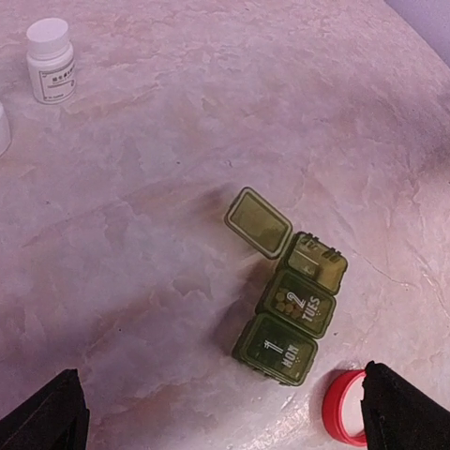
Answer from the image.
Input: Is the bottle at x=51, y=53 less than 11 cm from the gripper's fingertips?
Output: No.
